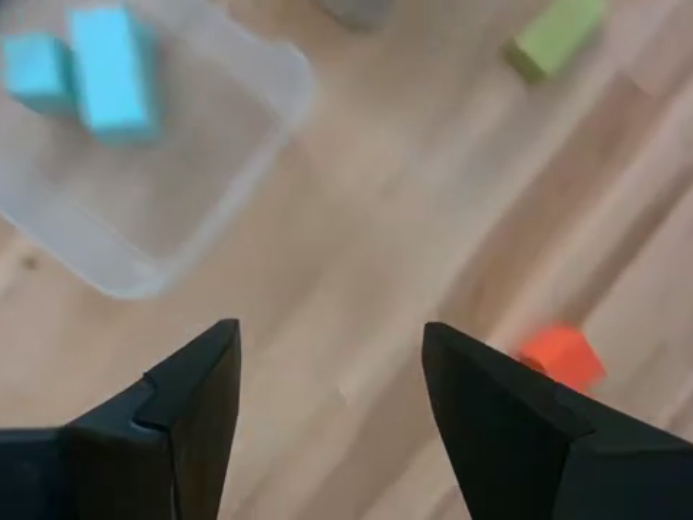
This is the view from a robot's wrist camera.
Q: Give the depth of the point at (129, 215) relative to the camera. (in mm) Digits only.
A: 268
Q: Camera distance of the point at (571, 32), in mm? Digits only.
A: 297
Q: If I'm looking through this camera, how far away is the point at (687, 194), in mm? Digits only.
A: 324
